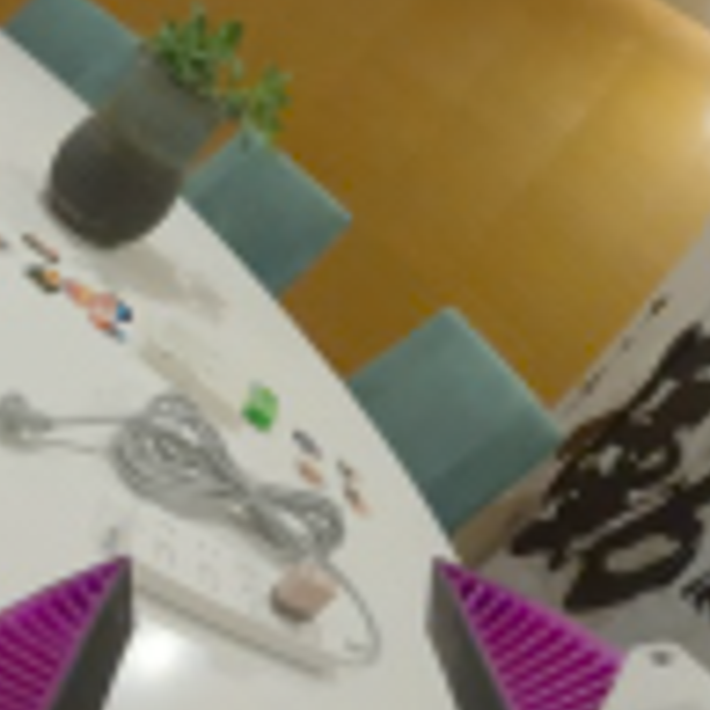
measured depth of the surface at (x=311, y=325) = 3.10 m
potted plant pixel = (x=135, y=135)
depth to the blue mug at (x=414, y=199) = Not found
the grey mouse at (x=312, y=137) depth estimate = No grey mouse in this image
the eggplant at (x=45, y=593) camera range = No eggplant in this image
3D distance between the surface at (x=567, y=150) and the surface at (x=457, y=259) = 0.72 m
